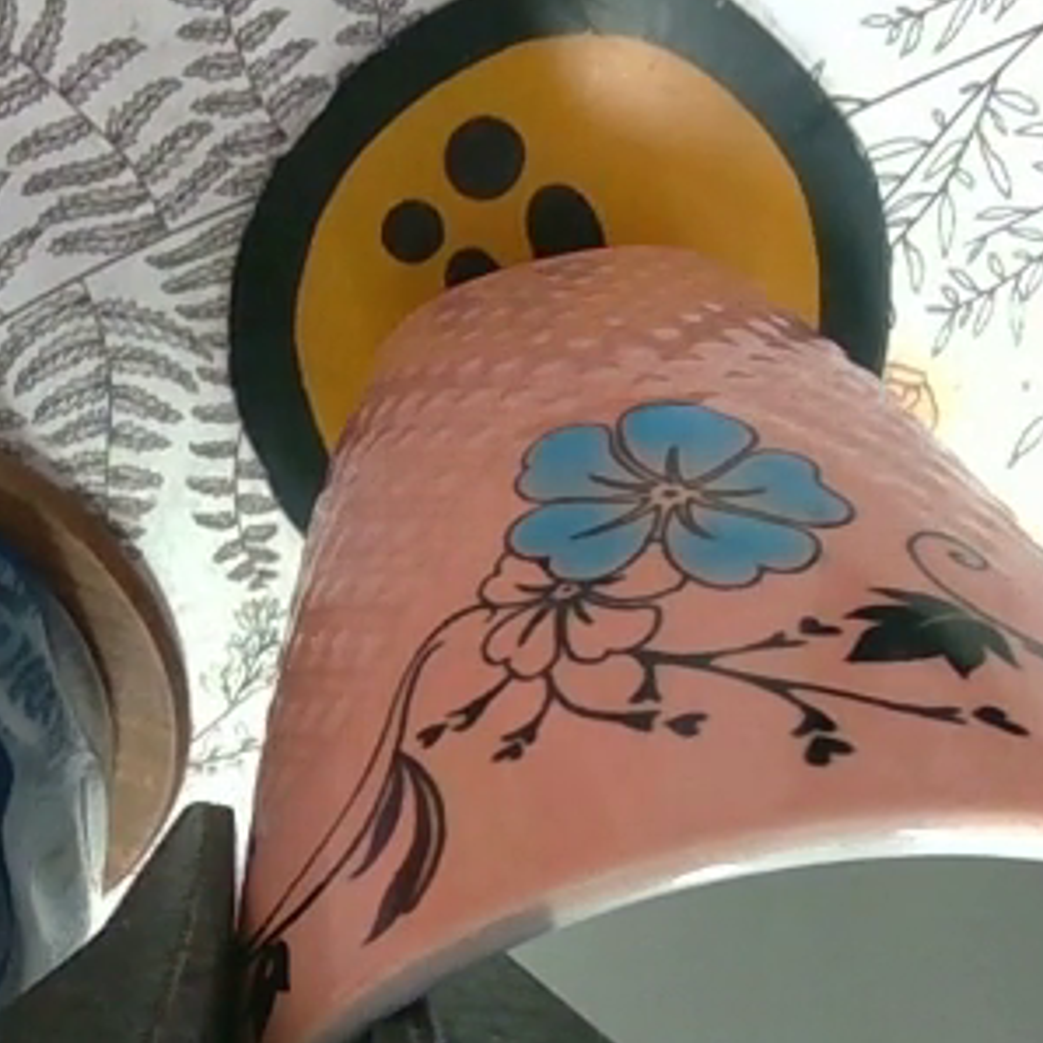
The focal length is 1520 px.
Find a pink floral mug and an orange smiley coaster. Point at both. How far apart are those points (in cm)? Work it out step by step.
Pink floral mug: pixel (729, 740), depth ~ 8.9 cm
Orange smiley coaster: pixel (582, 113), depth ~ 17.9 cm
Gap in the image plane ~ 7.0 cm
Depth gap = 17.9 - 8.9 = 9.0 cm
Distance = sqrt(gap in the image plane**2 + depth gap**2) = sqrt(7.0**2 + 9.0**2) = 11.4 cm
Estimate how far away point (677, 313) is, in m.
0.153
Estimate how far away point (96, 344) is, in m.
0.197
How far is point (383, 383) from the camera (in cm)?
17.6
